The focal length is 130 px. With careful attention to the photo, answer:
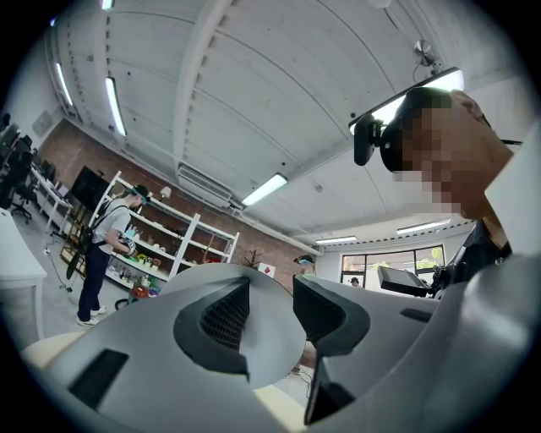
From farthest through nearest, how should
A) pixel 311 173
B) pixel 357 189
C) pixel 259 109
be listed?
1. pixel 357 189
2. pixel 311 173
3. pixel 259 109

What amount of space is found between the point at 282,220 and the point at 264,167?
2004mm

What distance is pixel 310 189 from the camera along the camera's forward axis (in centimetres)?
228.3

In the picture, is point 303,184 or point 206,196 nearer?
point 303,184

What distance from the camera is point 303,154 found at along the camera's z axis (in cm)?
166.1

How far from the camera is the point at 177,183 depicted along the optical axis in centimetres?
276.9

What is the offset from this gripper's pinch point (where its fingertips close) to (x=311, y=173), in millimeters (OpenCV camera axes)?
(528, -619, 1541)

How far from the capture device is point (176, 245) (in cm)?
216.1

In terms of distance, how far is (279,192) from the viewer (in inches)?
87.76

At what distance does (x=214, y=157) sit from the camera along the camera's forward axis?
212.5cm

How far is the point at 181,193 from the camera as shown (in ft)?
9.31

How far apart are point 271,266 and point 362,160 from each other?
134.24 inches

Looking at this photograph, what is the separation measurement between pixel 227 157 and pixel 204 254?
5.869 ft

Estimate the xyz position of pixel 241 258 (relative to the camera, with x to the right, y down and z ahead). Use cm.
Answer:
(-85.6, 120.2, 340.8)

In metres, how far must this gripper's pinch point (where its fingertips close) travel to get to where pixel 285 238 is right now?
4.05

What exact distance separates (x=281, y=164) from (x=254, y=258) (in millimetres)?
2097

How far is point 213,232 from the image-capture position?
2927 millimetres

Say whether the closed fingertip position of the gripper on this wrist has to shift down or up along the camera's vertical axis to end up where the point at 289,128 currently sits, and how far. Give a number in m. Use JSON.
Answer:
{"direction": "up", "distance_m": 1.107}

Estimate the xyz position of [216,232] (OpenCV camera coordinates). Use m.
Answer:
(-1.205, 0.368, 2.649)

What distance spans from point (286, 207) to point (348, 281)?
11.930 ft

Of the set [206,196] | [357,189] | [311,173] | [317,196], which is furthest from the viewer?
[206,196]

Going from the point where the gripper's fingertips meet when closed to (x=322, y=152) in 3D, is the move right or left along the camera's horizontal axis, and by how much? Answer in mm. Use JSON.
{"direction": "right", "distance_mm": 665}

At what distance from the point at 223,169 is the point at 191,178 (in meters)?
0.77

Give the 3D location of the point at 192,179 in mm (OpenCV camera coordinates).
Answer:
(-1706, -764, 2429)

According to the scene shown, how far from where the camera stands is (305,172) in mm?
1693

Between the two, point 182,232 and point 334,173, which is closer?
point 334,173

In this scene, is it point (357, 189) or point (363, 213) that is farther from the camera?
point (363, 213)
